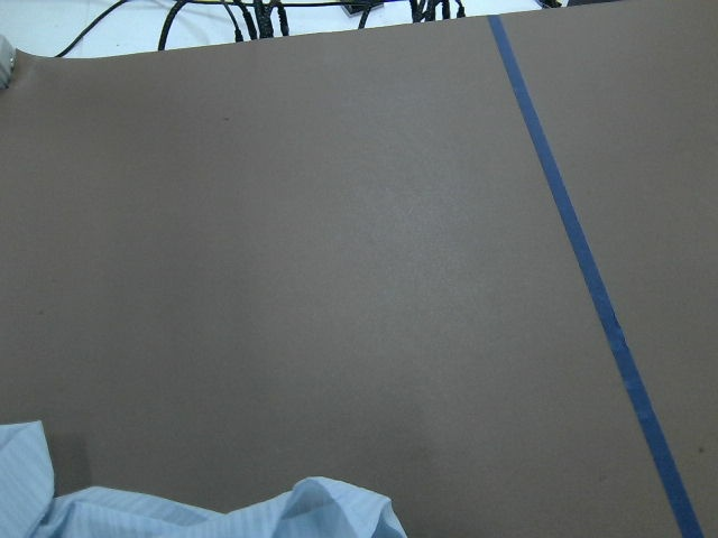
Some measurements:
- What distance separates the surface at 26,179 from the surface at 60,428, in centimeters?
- Around 17.6 cm
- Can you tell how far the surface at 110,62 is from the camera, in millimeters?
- Around 399 mm
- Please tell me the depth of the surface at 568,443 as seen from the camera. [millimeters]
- Around 265 mm
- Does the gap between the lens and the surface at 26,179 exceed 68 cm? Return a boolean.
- False
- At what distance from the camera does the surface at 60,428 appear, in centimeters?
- Around 27.2 cm
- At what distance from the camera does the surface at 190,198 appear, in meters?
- Around 0.340 m
